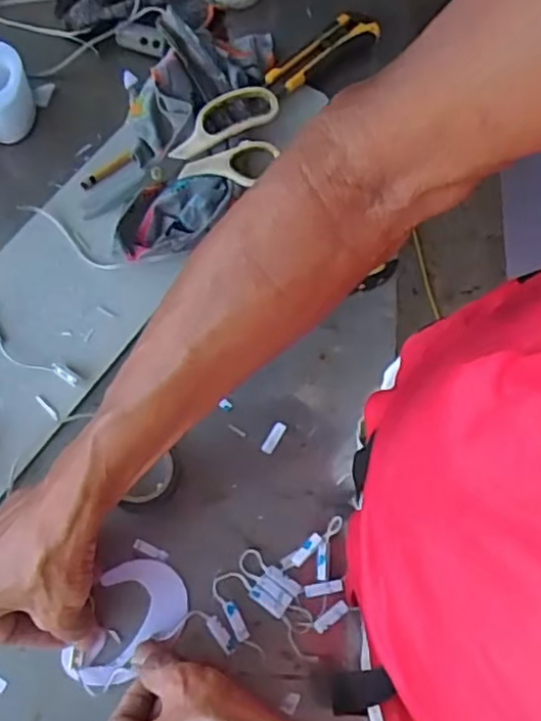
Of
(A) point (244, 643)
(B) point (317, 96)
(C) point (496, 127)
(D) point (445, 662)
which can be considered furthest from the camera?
(B) point (317, 96)

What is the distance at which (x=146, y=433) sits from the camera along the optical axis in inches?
13.93

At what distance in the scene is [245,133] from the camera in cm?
58.6

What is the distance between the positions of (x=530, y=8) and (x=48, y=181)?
0.46 metres

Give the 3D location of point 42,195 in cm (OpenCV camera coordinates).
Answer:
(-20.1, -14.5, 59.2)

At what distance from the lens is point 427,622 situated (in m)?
0.31

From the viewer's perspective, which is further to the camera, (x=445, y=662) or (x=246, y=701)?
(x=246, y=701)

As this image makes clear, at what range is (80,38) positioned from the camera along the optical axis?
639mm

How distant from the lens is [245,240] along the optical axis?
313 mm

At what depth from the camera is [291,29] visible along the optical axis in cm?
66.7

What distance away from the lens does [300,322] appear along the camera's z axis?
1.126 ft

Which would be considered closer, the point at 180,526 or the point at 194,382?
the point at 194,382

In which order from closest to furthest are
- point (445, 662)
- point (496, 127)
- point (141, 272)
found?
point (496, 127), point (445, 662), point (141, 272)

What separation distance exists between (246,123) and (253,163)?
3.4cm

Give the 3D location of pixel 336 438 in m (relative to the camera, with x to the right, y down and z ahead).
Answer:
(0.051, 0.059, 0.523)

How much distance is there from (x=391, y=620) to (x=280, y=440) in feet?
0.65

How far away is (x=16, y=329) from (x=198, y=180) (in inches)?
7.65

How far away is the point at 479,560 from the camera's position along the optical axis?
0.28 meters

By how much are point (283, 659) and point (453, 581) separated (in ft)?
0.67

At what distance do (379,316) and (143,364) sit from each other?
265mm

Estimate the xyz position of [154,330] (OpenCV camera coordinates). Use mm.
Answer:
(-59, -15, 345)

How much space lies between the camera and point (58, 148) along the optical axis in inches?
24.04

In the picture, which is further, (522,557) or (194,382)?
(194,382)
